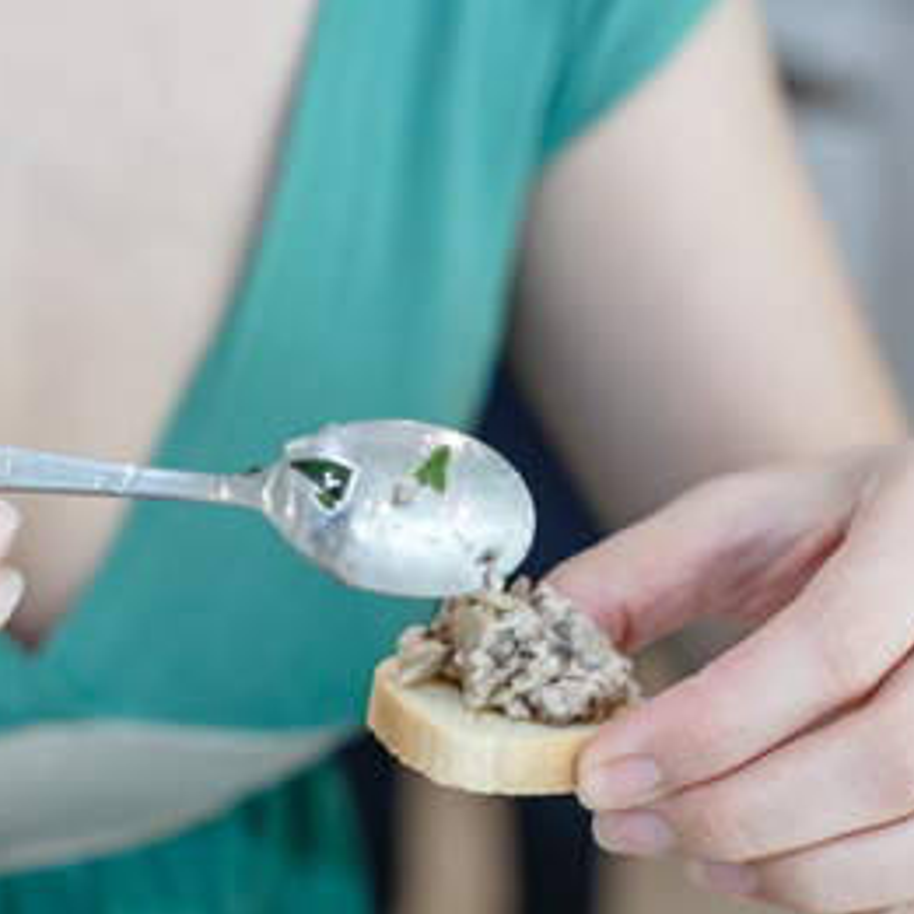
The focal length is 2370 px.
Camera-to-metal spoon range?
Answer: 0.407 m
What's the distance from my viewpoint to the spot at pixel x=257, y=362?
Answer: 0.531 m
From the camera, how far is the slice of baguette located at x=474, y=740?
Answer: 0.416 m
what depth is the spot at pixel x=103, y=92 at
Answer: 0.524 m
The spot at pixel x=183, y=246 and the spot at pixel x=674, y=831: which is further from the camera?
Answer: the spot at pixel x=183, y=246
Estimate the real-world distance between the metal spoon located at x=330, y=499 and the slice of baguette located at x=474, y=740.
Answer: 0.049 m
